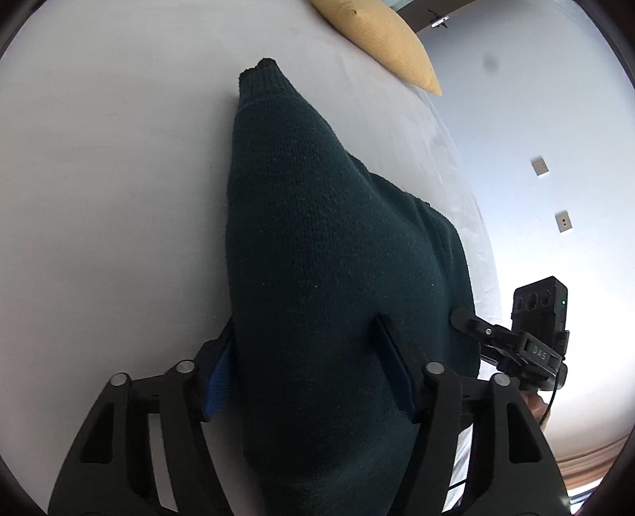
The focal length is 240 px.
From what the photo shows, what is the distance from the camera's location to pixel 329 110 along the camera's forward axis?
0.791 ft

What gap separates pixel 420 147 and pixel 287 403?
0.487 m

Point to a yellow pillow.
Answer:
(381, 35)

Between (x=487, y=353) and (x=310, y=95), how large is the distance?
1.152 feet

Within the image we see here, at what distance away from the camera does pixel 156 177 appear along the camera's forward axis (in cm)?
10.8

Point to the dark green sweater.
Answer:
(318, 255)

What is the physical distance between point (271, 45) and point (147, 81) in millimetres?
191

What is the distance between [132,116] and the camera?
101 mm

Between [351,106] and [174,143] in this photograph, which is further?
[351,106]

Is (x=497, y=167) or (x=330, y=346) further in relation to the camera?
(x=497, y=167)

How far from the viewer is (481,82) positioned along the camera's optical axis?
1161 mm

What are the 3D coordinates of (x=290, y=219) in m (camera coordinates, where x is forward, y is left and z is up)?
(0.100, 0.008, 0.014)

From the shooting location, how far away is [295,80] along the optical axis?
22.4cm

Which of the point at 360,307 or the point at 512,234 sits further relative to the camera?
the point at 512,234

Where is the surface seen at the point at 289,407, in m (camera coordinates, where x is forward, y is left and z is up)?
(0.087, 0.009, -0.064)

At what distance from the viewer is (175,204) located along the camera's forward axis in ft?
0.370

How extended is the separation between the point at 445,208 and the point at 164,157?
1.414 feet

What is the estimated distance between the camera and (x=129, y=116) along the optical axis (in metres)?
0.100

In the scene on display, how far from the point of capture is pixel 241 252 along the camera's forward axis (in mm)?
102
